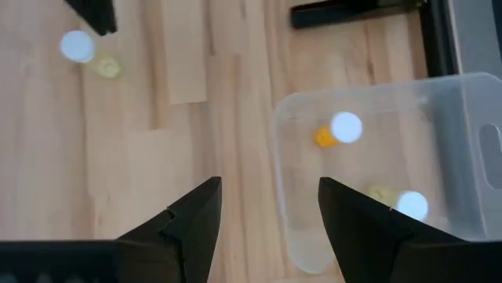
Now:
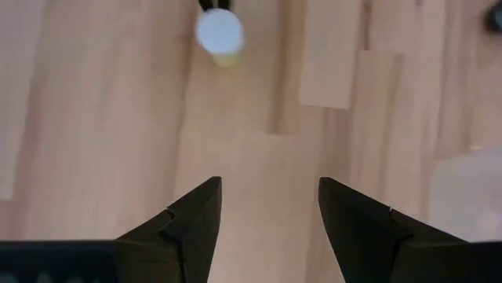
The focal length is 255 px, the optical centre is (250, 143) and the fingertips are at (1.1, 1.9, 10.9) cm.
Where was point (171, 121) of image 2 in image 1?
[76, 135]
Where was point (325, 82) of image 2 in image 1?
[186, 85]
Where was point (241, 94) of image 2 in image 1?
[125, 103]
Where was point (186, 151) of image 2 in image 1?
[92, 157]
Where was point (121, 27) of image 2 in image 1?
[23, 69]
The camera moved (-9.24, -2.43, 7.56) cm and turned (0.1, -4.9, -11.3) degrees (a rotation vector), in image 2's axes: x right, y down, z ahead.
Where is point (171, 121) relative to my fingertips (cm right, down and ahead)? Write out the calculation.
Match in image 1: (76, 135)
Lens distortion: small
With the camera's turn undone = (76, 135) rotated by (-0.1, 4.9, 11.3) degrees = (111, 106)
Disparity in x = 111 - 171 = -60 px
Pixels from centre = 111 - 250 = -139 px
Depth = (focal length × move right - pixels from centre × move ahead) / disparity = (255 × (-9.24) - (-139) × 7.56) / (-60) = (-2356.2 - (-1050.84)) / (-60) = -1305.36 / (-60) = 21.8 cm
Right of the camera = (x - centre x) × depth / focal length = (171 - 250) × 21.8 / 255 = -6.8 cm
Down from the camera = (y - centre y) × depth / focal length = (121 - 143) × 21.8 / 255 = -1.9 cm
From the fingertips = (right, down, depth) - fingertips = (-6.8, -1.9, 21.8) - (1.1, 1.9, 10.9) = (-7.9, -3.8, 10.9) cm
Between the fingers? no
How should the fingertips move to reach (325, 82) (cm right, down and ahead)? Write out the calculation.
Match in image 1: (186, 85)
Lens distortion: small
With the camera's turn undone = (186, 85) rotated by (-0.1, 4.9, 11.3) degrees = (221, 77)
Disparity in x = 221 - 325 = -104 px
Pixels from centre = 221 - 250 = -29 px
Depth = (focal length × move right - pixels from centre × move ahead) / disparity = (255 × (-9.24) - (-29) × 7.56) / (-104) = (-2356.2 - (-219.24)) / (-104) = -2136.96 / (-104) = 20.5 cm
Right of the camera = (x - centre x) × depth / focal length = (325 - 250) × 20.5 / 255 = 6.0 cm
Down from the camera = (y - centre y) × depth / focal length = (82 - 143) × 20.5 / 255 = -4.9 cm
From the fingertips = (right, down, depth) - fingertips = (6.0, -4.9, 20.5) - (1.1, 1.9, 10.9) = (4.9, -6.8, 9.6) cm
Between the fingers? no
